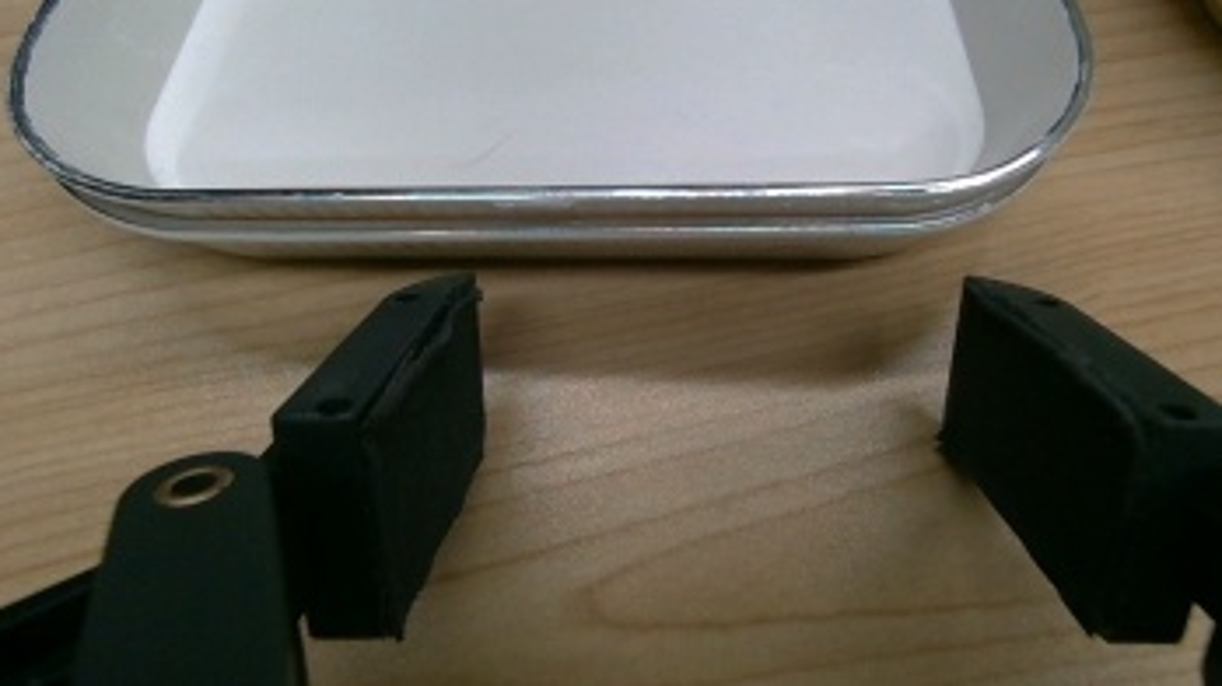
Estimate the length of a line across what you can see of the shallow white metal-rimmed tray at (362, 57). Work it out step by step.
Actual span ≈ 15.0 cm
Edges: (19, 59), (1087, 59)
Apparent span = 1087 − 19 = 1068 px
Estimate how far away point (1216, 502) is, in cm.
6.3
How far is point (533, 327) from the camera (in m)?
0.113
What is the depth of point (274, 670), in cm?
4.5
